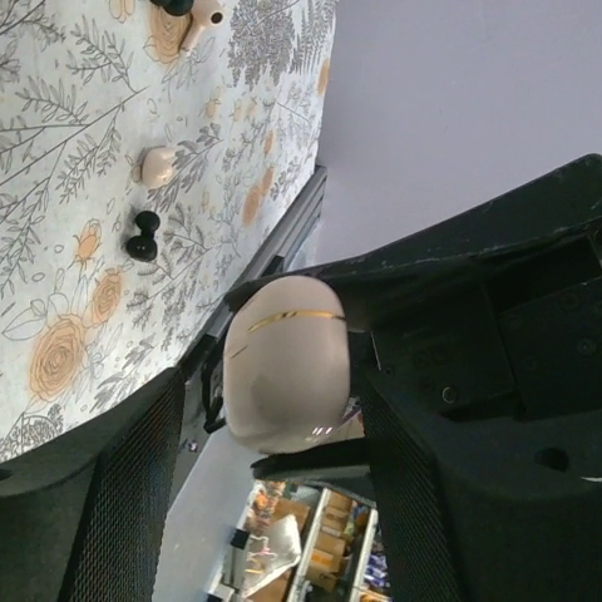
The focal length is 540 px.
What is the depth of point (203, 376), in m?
0.460
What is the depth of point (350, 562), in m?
3.840
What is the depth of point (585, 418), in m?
0.145
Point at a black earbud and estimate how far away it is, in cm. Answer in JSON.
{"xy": [139, 247], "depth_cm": 27.8}
